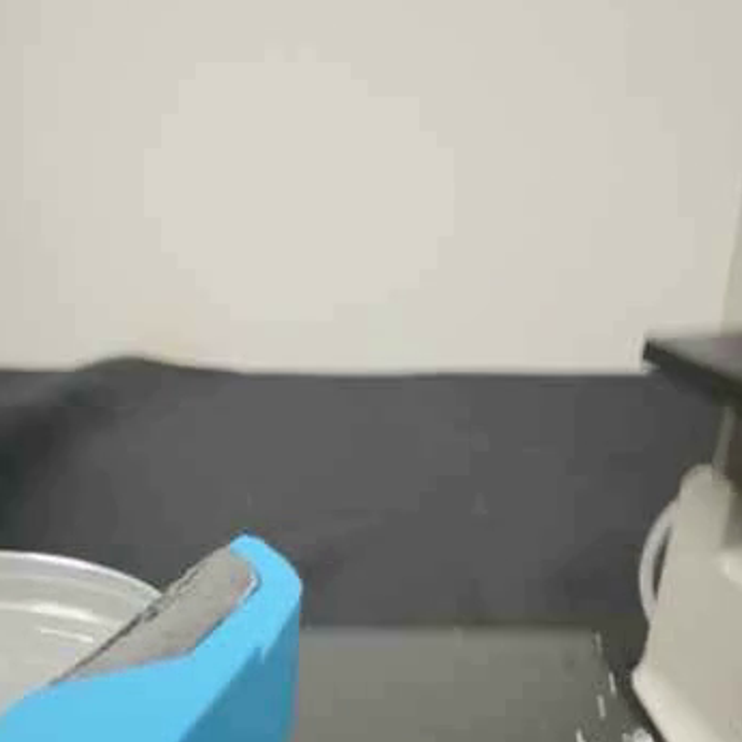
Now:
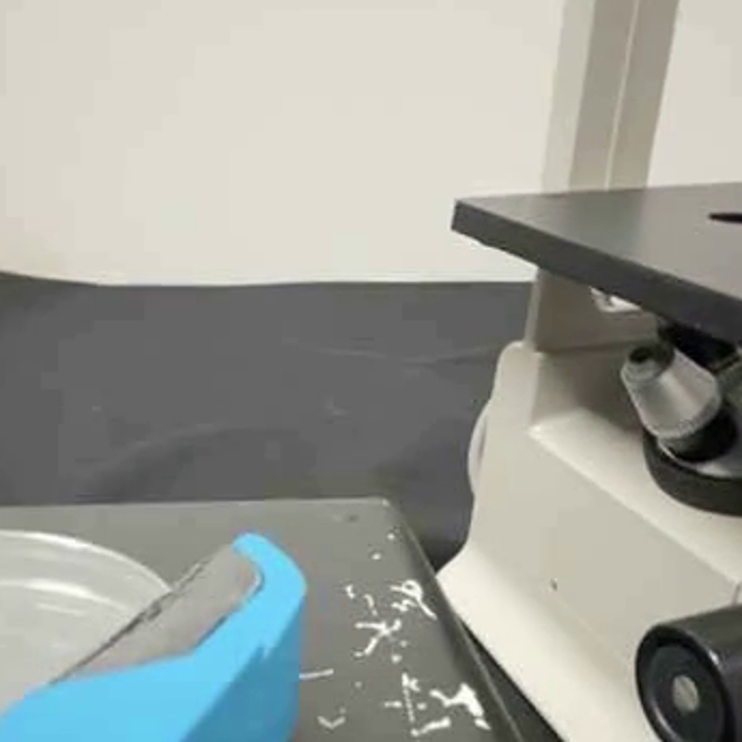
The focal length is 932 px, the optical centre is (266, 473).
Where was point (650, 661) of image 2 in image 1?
out of view
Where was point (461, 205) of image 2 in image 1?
[650, 346]
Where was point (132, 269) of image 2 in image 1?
[276, 360]
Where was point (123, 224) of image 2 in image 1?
[270, 318]
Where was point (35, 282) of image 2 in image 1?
[185, 372]
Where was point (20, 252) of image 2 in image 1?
[172, 343]
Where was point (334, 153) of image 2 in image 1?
[479, 252]
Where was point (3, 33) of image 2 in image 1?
[169, 145]
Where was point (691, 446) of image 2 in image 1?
out of view
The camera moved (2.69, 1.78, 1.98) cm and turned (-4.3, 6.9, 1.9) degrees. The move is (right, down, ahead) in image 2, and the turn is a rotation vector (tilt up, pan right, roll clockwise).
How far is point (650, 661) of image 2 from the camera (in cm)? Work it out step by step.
Match in image 1: out of view, so can't triangulate
Depth ≈ 26.5 cm
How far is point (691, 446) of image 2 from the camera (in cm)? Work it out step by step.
Match in image 1: out of view, so can't triangulate
Depth ≈ 28.5 cm
